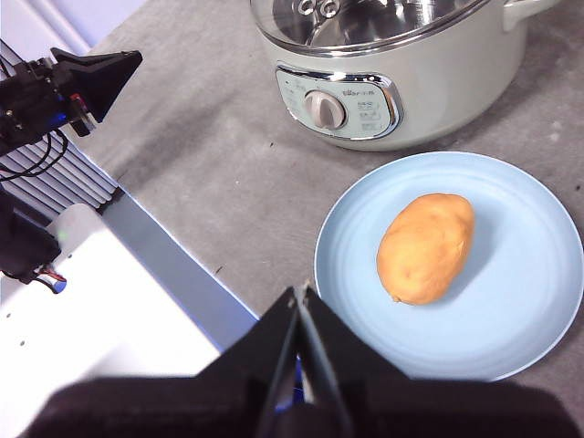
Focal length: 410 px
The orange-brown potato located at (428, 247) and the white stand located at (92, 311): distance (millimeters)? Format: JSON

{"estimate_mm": 352}

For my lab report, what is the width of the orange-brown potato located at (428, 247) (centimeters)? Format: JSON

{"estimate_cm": 6.0}

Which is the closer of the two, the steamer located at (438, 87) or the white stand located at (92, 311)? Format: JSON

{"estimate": "steamer"}

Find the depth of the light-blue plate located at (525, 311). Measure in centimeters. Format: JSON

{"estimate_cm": 30.3}

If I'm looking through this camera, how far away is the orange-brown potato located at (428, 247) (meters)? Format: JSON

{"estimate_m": 0.294}

